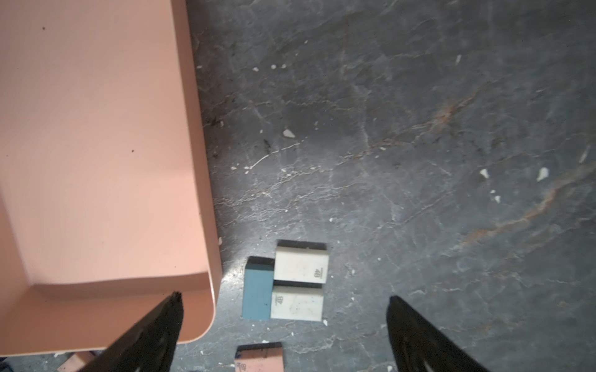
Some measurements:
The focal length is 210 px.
The blue eraser at x=257, y=272 appears at a camera distance of 0.18 meters.
The blue eraser at x=257, y=272 is positioned to the gripper's left.
Depth-wise, along the approach, the white eraser at x=296, y=303 lies in front of the fingers by 0.06 meters.
